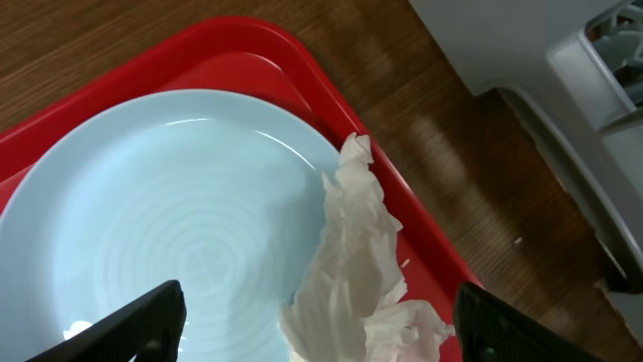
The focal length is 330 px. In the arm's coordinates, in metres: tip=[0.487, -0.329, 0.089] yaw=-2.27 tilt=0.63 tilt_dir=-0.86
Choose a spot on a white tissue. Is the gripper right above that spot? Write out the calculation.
White tissue: at (345, 323)
Spot straight below the gripper: (306, 276)
Gap right in the picture ≈ 0.016 m
Gap up in the picture ≈ -0.017 m
Picture right, in the arm's axes = (cos(yaw), sin(yaw)) = (cos(-2.27), sin(-2.27)) = (-0.644, -0.765)
Picture up, in the arm's axes = (-sin(yaw), cos(yaw)) = (0.765, -0.644)
Move = gap right × picture right + gap up × picture up = 0.016 × (-0.644, -0.765) + (-0.017) × (0.765, -0.644) = (-0.023, -0.001) m
Goal = tip + move = (0.487, -0.329) + (-0.023, -0.001) = (0.464, -0.330) m
Distance to move = √((-0.023)² + (-0.001)²) = 0.023 m
Lined up (within 0.02 m)? 0.023 ≥ 0.02, so no
